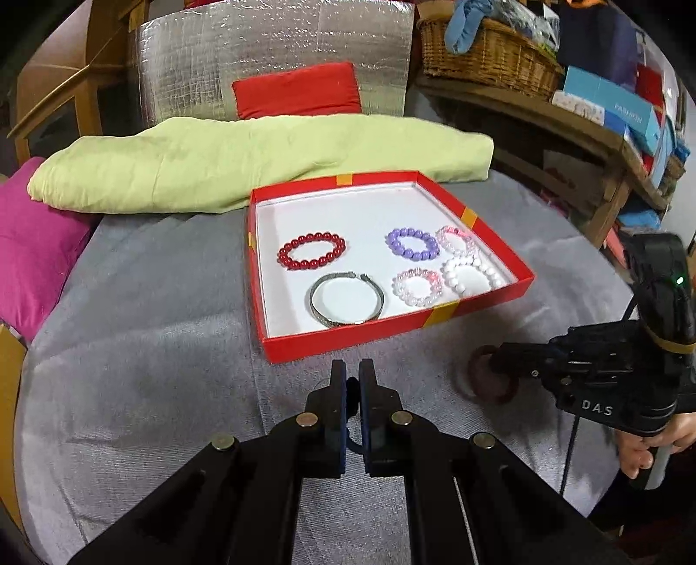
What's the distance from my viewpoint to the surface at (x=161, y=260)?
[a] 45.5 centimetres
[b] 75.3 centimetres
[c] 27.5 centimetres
[c]

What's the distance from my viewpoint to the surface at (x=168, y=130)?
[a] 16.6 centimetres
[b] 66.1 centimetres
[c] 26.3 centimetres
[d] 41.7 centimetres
[d]

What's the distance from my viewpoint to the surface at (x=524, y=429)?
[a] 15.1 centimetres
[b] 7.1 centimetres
[a]

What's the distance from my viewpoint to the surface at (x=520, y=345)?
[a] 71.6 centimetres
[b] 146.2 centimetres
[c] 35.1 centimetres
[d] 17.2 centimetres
[d]

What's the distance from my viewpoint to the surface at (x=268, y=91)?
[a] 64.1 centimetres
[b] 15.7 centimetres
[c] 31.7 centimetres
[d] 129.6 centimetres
[a]

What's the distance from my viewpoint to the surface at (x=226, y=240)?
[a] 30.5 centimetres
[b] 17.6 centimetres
[a]

